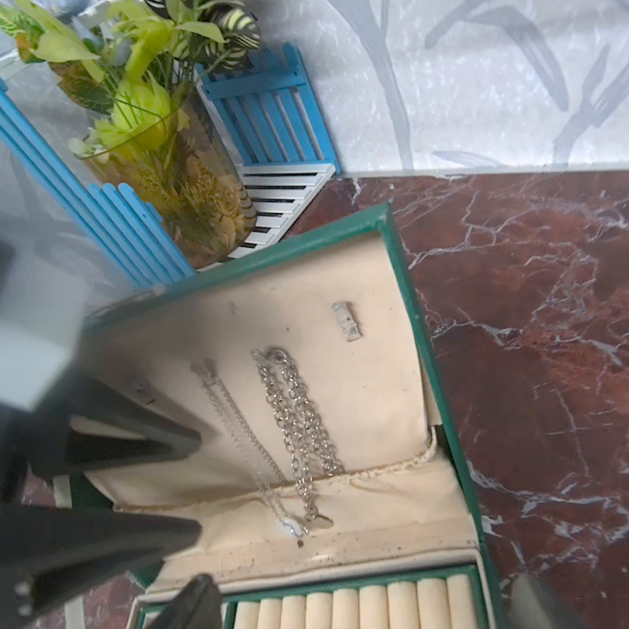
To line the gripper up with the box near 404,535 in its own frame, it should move 20 millimetres to the right and 88 millimetres down.
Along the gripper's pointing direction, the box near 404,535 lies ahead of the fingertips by 93 millimetres.
